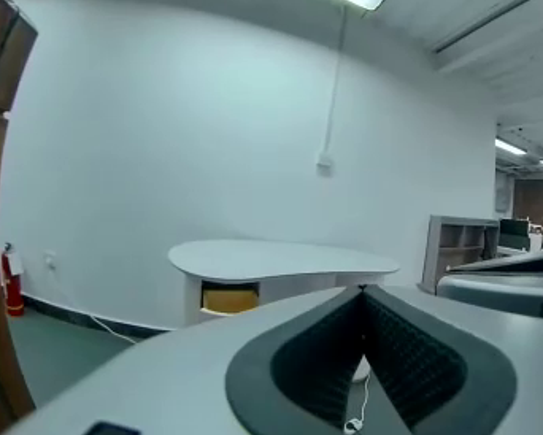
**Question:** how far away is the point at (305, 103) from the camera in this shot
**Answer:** Its depth is about 149.2 centimeters.

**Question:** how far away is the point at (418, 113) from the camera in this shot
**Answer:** Its depth is about 156.6 centimeters.

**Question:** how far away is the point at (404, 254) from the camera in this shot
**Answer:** Its depth is about 172.5 centimeters.

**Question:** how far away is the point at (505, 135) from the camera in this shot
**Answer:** Its depth is about 249.8 centimeters.

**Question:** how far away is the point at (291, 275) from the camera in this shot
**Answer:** Its depth is about 106.2 centimeters.

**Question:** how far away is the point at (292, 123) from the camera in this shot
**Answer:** Its depth is about 150.6 centimeters.

